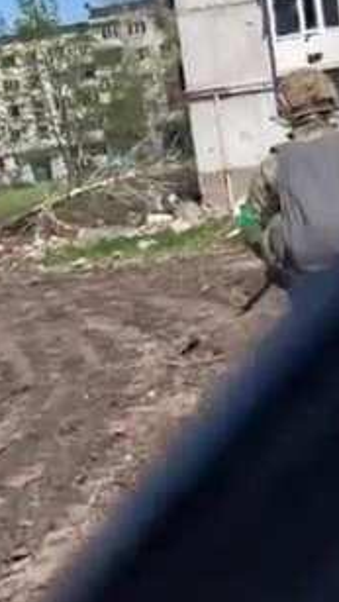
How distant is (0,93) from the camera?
190 feet

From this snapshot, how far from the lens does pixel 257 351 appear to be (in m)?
1.36

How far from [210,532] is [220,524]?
0.04ft

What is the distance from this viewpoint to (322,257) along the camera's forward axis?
4.14 meters

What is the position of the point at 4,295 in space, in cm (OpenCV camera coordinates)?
(-245, -9, 2227)

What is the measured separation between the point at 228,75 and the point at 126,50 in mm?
19017

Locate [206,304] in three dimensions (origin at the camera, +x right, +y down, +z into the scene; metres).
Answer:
(0.41, 0.04, 16.46)

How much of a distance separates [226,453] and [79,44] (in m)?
56.3

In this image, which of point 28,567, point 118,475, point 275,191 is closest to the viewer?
point 275,191

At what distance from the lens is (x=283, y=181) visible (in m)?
4.79

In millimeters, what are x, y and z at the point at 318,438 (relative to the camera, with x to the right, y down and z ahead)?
(114, 105, 1152)

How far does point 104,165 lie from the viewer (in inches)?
1563

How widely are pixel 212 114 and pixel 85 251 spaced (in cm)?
1072

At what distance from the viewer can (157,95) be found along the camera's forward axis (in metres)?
51.6

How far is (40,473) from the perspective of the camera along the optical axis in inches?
305

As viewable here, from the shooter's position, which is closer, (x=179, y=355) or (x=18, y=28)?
(x=179, y=355)

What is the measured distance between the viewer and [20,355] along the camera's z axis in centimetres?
1372

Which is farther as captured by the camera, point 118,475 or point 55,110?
point 55,110

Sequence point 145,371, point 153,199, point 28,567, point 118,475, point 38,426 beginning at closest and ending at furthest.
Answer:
point 28,567
point 118,475
point 38,426
point 145,371
point 153,199

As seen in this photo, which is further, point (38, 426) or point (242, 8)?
point (242, 8)

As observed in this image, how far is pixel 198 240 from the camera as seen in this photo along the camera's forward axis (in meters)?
26.7

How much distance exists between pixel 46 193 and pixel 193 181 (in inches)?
155

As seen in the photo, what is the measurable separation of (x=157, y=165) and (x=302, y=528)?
124 ft
